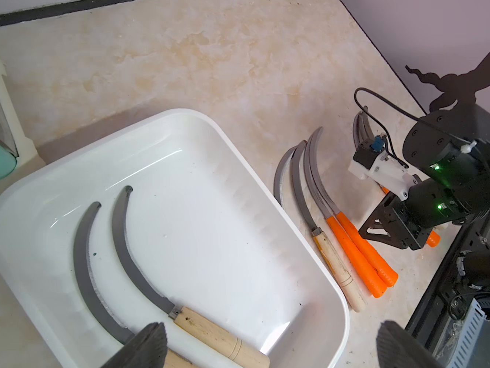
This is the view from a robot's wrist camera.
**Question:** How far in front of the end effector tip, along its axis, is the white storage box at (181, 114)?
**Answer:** roughly 261 mm

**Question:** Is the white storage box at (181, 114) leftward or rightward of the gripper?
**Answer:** left

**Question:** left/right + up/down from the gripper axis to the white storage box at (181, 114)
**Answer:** left: 111 mm; up: 34 mm

